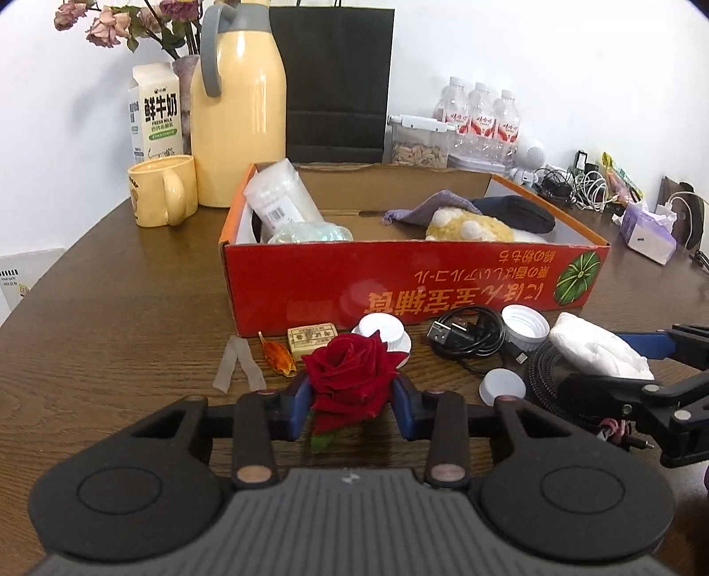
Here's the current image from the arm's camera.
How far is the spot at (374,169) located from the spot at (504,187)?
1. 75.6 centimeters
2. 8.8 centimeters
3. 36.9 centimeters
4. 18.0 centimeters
4
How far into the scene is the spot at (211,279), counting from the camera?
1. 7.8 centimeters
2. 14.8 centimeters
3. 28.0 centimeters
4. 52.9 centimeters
3
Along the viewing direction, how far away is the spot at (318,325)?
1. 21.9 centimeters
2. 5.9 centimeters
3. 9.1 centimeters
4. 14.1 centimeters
1
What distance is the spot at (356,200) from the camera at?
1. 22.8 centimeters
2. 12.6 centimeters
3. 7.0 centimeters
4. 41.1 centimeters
4
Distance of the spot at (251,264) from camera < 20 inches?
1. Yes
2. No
1
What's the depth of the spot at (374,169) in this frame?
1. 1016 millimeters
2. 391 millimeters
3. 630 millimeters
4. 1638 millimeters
2
